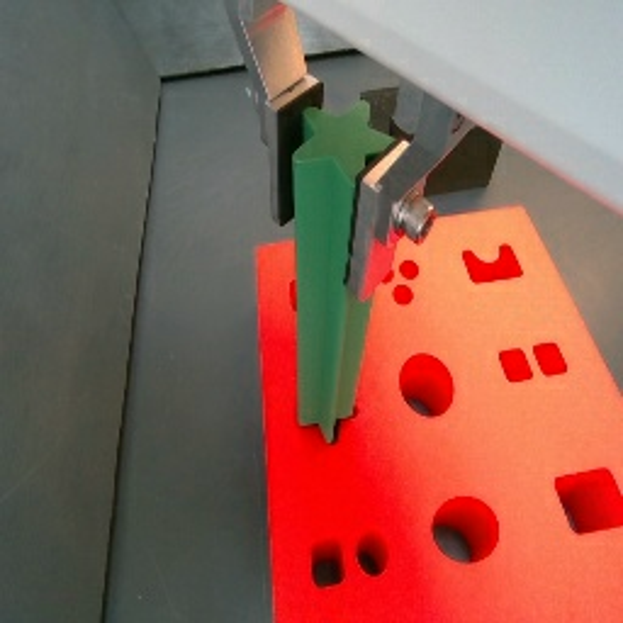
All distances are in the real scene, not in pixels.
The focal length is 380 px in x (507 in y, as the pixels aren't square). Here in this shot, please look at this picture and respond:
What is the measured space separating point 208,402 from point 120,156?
0.756 ft

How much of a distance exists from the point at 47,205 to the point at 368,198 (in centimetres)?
30.9

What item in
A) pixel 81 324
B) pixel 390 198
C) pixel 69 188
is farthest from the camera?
pixel 69 188

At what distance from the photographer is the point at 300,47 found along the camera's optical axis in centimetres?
12.8

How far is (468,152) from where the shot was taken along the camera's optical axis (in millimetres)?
372

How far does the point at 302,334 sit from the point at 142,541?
0.176m

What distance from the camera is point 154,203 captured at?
0.408 meters

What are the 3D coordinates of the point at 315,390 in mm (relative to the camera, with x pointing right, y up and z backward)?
(6, -31, -203)

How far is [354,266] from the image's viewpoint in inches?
5.00

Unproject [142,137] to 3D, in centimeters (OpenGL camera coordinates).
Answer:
(-18.5, 15.2, -43.4)

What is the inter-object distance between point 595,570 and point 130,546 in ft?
0.910

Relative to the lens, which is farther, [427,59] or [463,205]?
[463,205]

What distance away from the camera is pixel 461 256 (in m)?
0.295

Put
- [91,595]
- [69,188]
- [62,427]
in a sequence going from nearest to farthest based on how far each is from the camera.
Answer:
[91,595] < [62,427] < [69,188]

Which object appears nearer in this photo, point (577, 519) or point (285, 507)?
point (285, 507)

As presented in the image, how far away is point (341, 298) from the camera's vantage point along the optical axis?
0.147m

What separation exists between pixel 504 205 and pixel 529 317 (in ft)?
0.510

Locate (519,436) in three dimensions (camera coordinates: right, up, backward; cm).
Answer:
(13.1, -5.6, -23.0)

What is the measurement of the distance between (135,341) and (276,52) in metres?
0.263

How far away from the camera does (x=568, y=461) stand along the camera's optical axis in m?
0.223

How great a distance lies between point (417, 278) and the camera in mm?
288

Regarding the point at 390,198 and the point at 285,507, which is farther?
the point at 285,507

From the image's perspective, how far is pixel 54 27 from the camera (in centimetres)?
39.3
